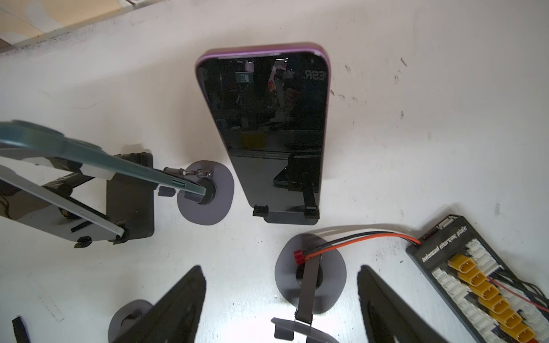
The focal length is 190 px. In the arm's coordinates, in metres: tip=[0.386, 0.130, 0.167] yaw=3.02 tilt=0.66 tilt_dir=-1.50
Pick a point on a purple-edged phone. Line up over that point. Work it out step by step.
Purple-edged phone: at (264, 119)
Where the gripper would land: (296, 231)
Gap right in the picture ≈ -0.010 m
Gap up in the picture ≈ 0.079 m
Picture right, in the arm's axes = (cos(yaw), sin(yaw)) = (cos(3.02), sin(3.02)) = (-0.993, 0.121)
Picture up, in the arm's axes = (-sin(yaw), cos(yaw)) = (-0.121, -0.993)
Move = gap right × picture right + gap up × picture up = -0.010 × (-0.993, 0.121) + 0.079 × (-0.121, -0.993) = (0.000, -0.080) m
Target = tip + move = (0.386, 0.130) + (0.000, -0.080) = (0.386, 0.050) m
Distance to move = √(0.000² + (-0.080)²) = 0.080 m
Lined up to begin with (within 0.02 m)? 0.080 ≥ 0.02, so no
